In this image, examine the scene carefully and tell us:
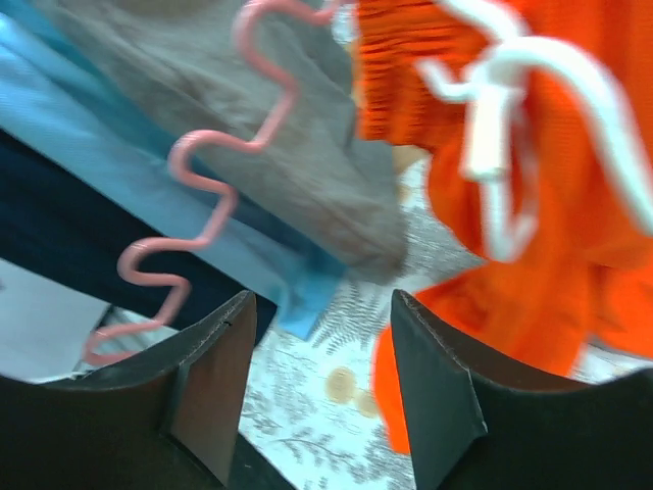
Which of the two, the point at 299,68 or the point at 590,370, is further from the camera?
the point at 299,68

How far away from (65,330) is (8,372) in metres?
0.100

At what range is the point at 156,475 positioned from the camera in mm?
70

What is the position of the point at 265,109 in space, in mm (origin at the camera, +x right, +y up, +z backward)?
(-55, 125, -357)

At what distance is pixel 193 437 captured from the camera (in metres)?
0.082

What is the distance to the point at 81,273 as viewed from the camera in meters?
0.378

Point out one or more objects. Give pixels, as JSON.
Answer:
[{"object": "drawstring", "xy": [501, 124]}, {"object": "shorts", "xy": [550, 235]}, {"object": "wavy pink hanger bar", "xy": [218, 214]}]

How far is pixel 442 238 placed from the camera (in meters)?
0.446

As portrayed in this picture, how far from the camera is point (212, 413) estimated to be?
95mm

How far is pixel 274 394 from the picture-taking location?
1.575 feet

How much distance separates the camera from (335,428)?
1.384ft

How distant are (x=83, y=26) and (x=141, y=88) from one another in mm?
43

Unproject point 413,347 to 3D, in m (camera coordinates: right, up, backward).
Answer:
(0.025, -0.028, -0.114)

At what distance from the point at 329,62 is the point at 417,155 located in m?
0.207

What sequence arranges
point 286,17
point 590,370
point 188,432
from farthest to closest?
1. point 286,17
2. point 590,370
3. point 188,432

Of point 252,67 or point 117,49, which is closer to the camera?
point 117,49

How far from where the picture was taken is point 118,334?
27.59 inches

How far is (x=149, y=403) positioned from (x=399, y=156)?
0.469m
